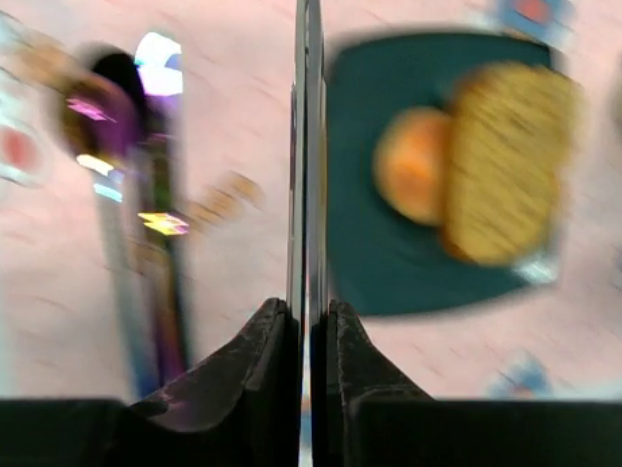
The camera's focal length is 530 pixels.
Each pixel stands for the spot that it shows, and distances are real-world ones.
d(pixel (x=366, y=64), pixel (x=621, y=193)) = 0.244 meters.
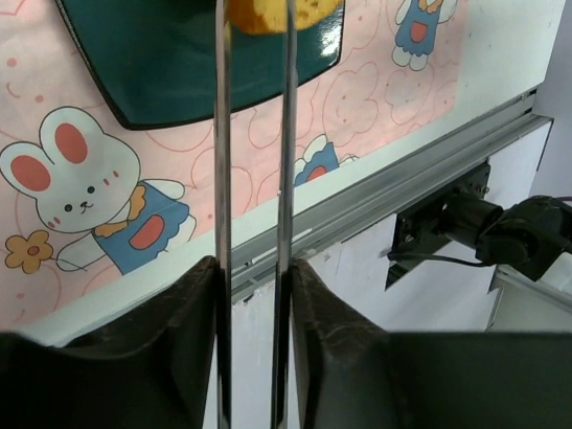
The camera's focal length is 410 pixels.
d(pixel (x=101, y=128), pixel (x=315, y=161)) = 0.185 meters.
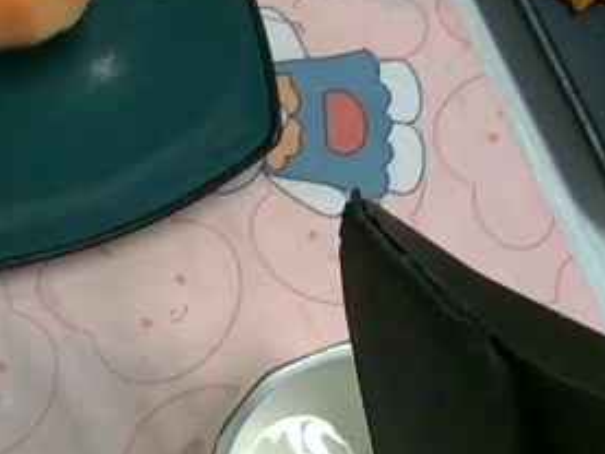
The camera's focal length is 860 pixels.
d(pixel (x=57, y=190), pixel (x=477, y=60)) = 0.179 meters.
